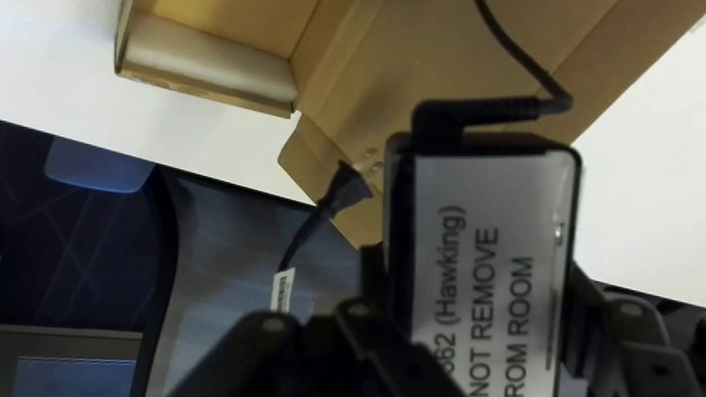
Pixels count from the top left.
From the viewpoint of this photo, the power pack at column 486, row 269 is fourteen centimetres away.
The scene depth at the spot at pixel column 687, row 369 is ten centimetres.
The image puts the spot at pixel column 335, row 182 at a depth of thirty-six centimetres.
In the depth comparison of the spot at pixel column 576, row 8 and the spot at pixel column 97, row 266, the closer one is the spot at pixel column 576, row 8.
